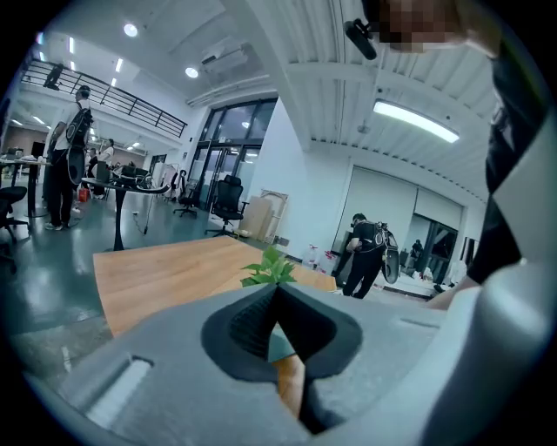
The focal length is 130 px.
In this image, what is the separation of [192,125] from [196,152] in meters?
1.27

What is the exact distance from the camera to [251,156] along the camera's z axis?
3801mm

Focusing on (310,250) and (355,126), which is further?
(310,250)

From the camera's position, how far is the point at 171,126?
3.81 meters

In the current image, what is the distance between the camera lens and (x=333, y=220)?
2783 mm

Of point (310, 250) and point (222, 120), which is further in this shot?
point (222, 120)

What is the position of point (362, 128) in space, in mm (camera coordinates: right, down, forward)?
(1153, -1273, 1402)

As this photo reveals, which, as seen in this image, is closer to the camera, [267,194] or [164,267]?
[164,267]

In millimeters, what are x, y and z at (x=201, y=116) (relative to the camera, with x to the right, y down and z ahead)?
(-3185, -4342, 4117)

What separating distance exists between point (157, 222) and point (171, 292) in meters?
2.71

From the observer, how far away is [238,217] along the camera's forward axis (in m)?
2.25

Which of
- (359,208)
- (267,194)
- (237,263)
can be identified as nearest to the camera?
(237,263)

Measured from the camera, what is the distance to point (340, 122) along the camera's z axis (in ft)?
6.07

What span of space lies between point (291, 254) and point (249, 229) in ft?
3.81

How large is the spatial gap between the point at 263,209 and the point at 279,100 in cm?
341.6

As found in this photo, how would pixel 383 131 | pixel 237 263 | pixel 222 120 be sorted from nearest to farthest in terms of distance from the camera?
pixel 237 263
pixel 383 131
pixel 222 120

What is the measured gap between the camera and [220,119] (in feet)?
13.64

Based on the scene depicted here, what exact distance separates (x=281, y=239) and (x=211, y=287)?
106.29 inches

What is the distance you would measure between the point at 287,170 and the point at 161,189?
107.74 inches

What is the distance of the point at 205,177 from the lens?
438.6cm

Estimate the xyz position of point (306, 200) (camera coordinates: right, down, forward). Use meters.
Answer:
(0.652, -0.467, 2.969)

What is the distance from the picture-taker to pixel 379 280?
6.851 feet

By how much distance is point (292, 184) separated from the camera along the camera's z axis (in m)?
3.07
